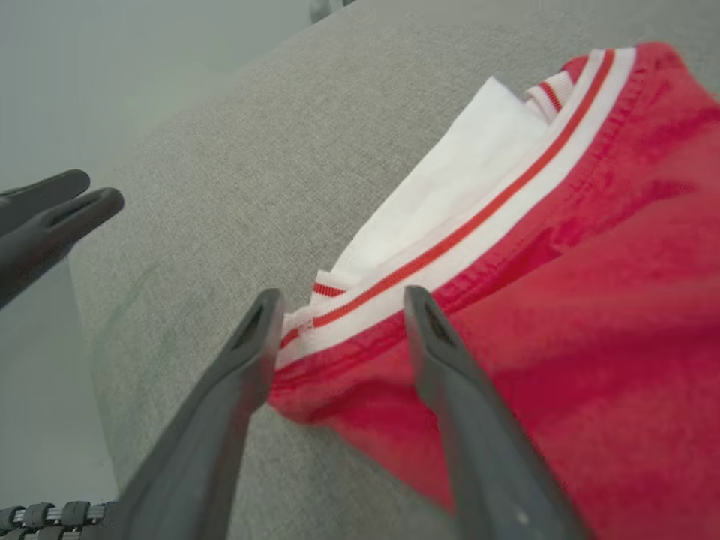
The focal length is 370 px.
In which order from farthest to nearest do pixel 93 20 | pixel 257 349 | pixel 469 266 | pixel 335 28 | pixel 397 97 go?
pixel 93 20 > pixel 335 28 > pixel 397 97 > pixel 469 266 > pixel 257 349

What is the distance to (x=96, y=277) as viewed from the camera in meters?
0.23

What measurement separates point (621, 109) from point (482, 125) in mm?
44

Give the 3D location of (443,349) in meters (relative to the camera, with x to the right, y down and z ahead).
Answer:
(0.019, 0.018, 0.085)

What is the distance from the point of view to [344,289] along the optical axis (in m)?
0.13

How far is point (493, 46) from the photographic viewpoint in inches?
9.27

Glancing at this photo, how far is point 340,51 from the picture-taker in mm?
296

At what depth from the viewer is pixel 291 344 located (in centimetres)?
12.5

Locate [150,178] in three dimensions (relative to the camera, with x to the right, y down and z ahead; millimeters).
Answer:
(-160, -69, 268)

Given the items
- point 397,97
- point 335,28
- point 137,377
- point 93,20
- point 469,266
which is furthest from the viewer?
point 93,20

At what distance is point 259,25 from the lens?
0.71m

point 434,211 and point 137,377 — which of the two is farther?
point 137,377

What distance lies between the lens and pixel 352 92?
246 millimetres

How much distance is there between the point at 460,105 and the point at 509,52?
0.06 metres

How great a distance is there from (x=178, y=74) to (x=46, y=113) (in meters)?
0.24

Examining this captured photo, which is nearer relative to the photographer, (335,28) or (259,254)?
(259,254)

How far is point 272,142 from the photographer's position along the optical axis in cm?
23.9

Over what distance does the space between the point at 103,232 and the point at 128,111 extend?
1.742 ft

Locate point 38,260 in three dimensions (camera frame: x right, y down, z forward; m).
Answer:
(-0.114, -0.003, 0.120)

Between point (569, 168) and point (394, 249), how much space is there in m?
0.06

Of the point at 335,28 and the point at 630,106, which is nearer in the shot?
the point at 630,106

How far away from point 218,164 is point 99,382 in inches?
5.99

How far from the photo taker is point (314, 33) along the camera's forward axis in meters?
0.35
